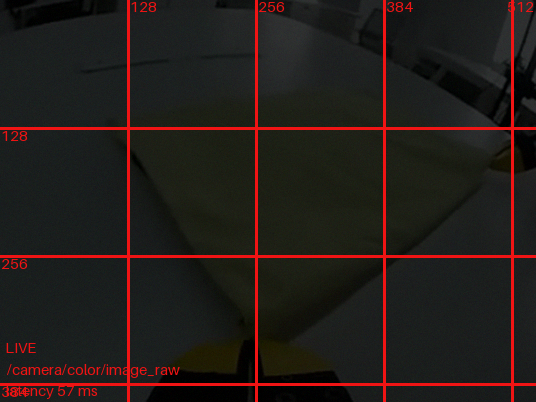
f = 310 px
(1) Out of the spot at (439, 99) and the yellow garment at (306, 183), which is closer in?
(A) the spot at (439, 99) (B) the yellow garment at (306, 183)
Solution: (B) the yellow garment at (306, 183)
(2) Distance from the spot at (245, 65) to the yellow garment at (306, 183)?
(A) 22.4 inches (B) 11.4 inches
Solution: (B) 11.4 inches
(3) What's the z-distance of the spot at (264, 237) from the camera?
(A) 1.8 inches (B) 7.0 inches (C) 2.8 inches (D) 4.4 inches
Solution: (B) 7.0 inches
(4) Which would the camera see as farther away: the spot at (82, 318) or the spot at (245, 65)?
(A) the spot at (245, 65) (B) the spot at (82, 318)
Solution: (A) the spot at (245, 65)
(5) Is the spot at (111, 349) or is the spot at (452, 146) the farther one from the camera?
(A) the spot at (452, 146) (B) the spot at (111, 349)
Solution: (A) the spot at (452, 146)
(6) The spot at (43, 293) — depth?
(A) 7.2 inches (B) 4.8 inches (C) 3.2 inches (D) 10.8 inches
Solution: (B) 4.8 inches
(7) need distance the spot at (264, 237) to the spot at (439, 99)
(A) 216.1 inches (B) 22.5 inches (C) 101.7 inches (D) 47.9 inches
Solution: (B) 22.5 inches
